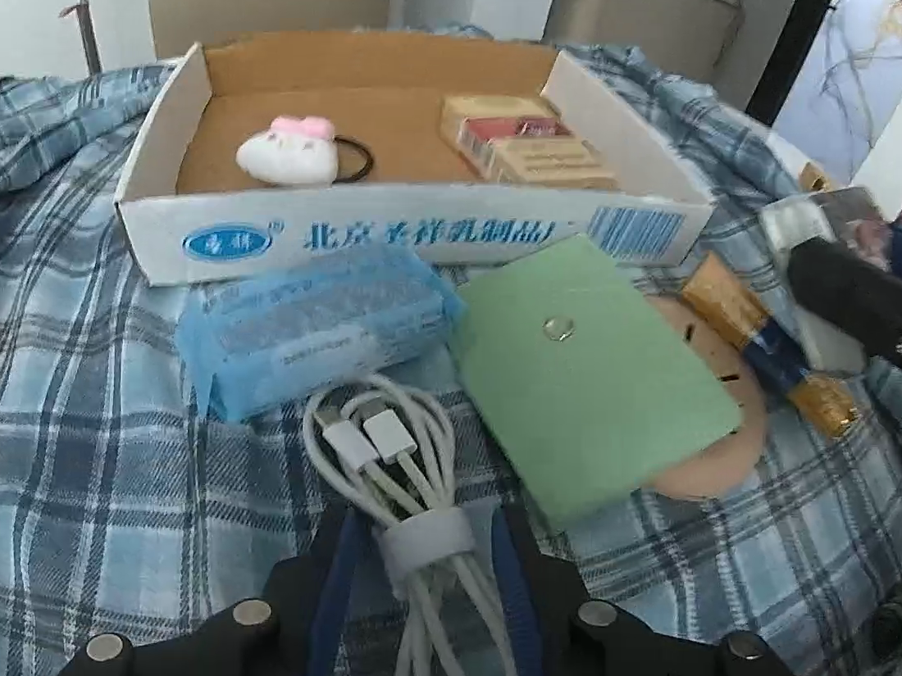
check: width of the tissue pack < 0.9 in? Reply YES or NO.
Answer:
NO
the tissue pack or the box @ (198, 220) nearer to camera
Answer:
the tissue pack
